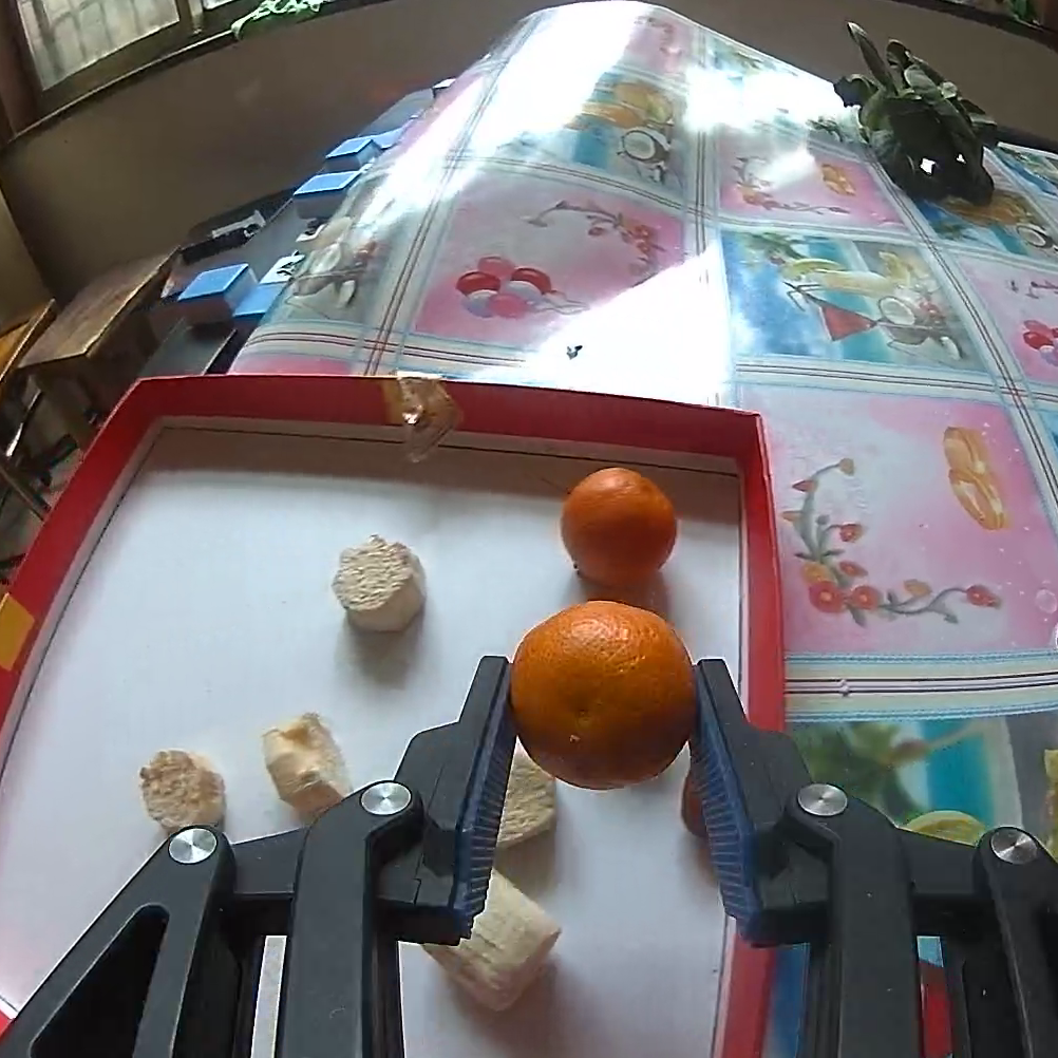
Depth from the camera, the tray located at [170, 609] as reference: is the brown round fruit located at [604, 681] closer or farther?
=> closer
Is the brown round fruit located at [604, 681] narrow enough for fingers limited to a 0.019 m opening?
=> no
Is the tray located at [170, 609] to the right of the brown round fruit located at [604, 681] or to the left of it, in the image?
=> left
